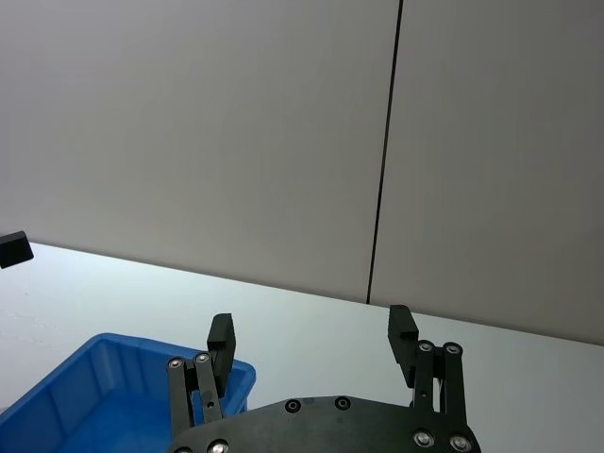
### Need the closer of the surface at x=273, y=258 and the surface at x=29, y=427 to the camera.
The surface at x=29, y=427 is nearer.

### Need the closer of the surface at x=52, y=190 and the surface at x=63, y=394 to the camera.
The surface at x=63, y=394 is nearer.

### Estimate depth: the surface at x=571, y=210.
0.44 m, roughly.

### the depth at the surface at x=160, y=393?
Close to 0.39 m.

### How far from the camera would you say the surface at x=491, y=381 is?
0.44 m from the camera.

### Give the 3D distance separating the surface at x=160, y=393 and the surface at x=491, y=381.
Looks like 0.38 m.

